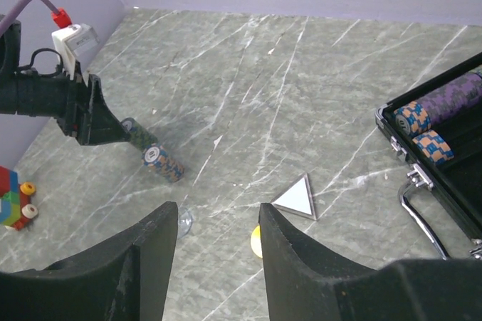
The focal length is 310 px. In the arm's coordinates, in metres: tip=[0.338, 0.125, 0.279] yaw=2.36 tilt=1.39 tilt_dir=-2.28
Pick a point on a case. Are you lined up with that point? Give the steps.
Case: at (475, 183)
Where the gripper would land, going straight down: (316, 286)
Offset right in the image ≈ 0.189 m
Offset up in the image ≈ 0.093 m
Image right, in the arm's axes = (cos(yaw), sin(yaw)) = (cos(2.36), sin(2.36)) = (-0.710, 0.704)
Image up, in the arm's axes = (-sin(yaw), cos(yaw)) = (-0.704, -0.710)
Move = offset right * image right + offset up * image up = 0.189 * (-0.710, 0.704) + 0.093 * (-0.704, -0.710) = (-0.200, 0.067) m
Goal = tip + move = (0.338, 0.125) + (-0.200, 0.067) = (0.138, 0.192) m
Length of the move = sqrt((-0.200)^2 + 0.067^2) = 0.211 m
Lined up (within 0.02 m)? 0.211 >= 0.02, so no
